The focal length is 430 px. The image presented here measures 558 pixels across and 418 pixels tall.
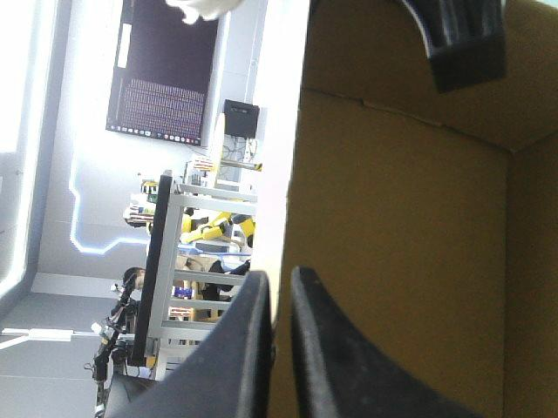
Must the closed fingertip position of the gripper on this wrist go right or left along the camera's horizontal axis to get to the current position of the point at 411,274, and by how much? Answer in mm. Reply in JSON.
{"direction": "right", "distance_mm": 81}

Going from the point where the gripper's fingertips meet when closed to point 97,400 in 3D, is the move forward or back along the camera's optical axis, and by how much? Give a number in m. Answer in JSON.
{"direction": "forward", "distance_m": 1.784}

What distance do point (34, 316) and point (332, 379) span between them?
5.771 m

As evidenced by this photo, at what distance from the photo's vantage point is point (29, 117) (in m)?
5.087

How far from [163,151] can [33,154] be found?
149.6 centimetres

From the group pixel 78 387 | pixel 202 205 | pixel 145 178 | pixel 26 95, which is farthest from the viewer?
pixel 26 95

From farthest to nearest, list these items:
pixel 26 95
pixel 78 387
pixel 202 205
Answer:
pixel 26 95 > pixel 78 387 > pixel 202 205

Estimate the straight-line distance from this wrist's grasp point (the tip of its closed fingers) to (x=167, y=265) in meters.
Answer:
1.922

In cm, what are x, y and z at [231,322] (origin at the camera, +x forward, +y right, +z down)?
(8.8, -0.9, 2.7)

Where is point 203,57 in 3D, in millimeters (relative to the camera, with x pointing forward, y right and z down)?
(5754, -959, -1742)

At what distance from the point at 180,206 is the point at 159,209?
103 mm

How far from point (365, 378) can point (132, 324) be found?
2.375m

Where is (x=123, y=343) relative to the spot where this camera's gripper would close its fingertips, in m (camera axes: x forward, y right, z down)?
(1.863, -0.696, 0.681)

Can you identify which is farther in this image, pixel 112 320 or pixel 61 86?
pixel 61 86

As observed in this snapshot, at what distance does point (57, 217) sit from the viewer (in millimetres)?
5576

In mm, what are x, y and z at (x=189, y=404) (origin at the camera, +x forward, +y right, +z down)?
(61, -12, 30)

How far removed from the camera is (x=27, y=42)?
189.57 inches

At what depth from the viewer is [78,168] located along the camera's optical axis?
5585 millimetres

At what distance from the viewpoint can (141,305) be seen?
73.76 inches

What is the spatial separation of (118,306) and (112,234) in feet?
12.025

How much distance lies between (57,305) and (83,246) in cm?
76.9

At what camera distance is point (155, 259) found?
74.72 inches

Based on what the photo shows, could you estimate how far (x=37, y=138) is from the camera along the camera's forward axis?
5.145 meters

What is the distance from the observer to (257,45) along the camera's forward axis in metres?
5.876

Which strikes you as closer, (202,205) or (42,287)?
(202,205)

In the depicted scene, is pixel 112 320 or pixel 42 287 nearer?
pixel 112 320

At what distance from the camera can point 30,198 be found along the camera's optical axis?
5200 millimetres
